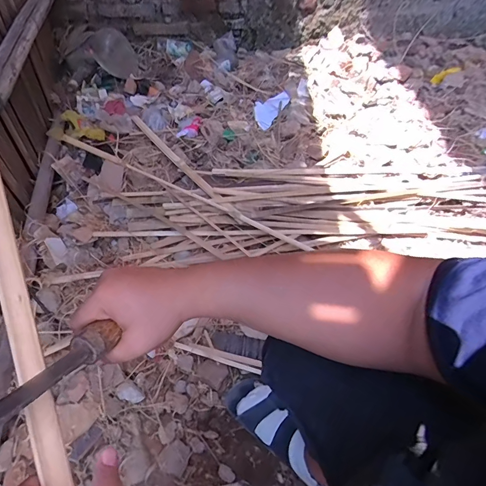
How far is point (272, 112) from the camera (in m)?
1.157
